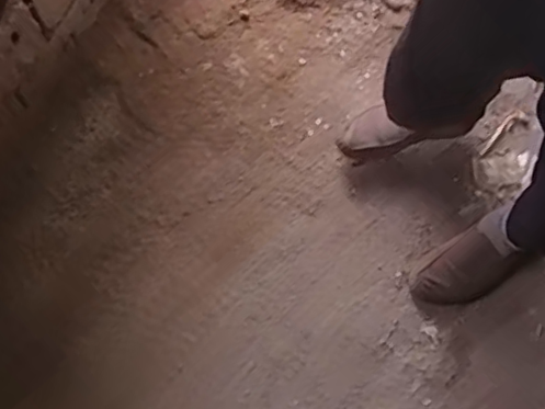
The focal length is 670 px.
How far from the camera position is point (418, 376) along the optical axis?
1.091 metres

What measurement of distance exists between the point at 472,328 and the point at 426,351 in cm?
8.9

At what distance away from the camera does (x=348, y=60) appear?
1251 millimetres

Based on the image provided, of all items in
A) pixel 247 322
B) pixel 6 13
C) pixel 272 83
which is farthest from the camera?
pixel 272 83

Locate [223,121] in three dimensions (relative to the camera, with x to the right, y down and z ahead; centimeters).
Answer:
(-8.9, -15.1, 122.1)

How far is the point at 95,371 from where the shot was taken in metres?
1.071

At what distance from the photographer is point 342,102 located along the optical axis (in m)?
1.227

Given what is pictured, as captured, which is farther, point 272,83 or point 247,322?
point 272,83

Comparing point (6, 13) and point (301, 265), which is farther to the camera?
point (301, 265)

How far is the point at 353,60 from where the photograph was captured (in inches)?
49.27

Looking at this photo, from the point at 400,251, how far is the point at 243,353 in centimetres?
31.5

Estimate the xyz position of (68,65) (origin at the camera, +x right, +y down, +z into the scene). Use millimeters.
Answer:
(-359, -245, 1186)

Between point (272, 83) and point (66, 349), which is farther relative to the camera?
point (272, 83)

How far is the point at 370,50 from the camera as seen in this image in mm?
1257

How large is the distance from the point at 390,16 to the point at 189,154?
46.1 centimetres

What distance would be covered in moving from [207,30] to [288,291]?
522mm

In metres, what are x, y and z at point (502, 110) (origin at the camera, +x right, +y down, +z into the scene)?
(0.419, -0.172, 1.224)

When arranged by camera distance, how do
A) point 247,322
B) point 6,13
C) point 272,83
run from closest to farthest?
point 6,13, point 247,322, point 272,83

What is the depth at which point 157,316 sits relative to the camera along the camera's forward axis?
3.641 feet

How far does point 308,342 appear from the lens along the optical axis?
3.614 ft

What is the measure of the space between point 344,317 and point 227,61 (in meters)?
0.512

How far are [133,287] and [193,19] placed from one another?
529 millimetres

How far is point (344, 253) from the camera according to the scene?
114.9cm
